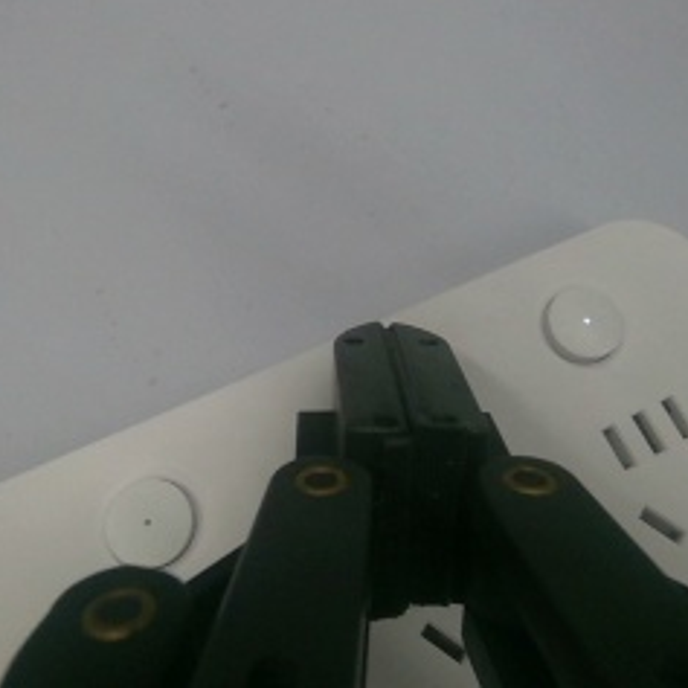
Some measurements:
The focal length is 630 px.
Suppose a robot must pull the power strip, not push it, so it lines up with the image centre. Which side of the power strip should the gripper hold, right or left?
left
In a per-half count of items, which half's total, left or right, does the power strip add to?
right
